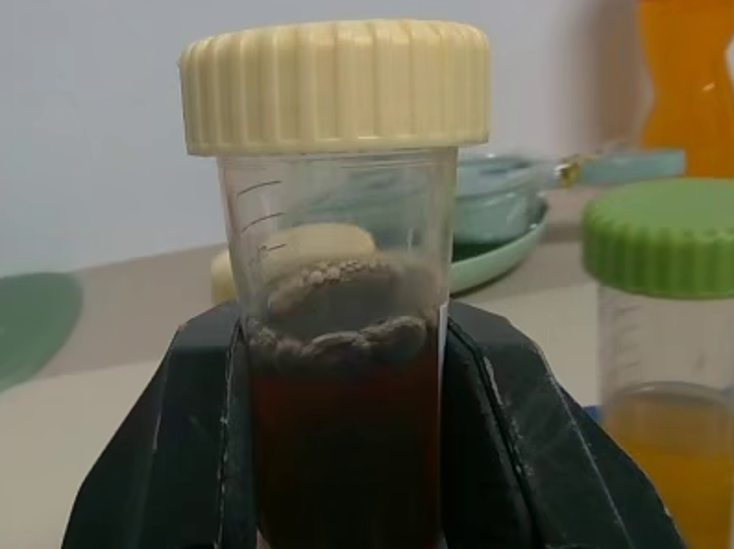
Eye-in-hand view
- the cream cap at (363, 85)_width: 0.011 metres
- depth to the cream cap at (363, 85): 0.066 metres
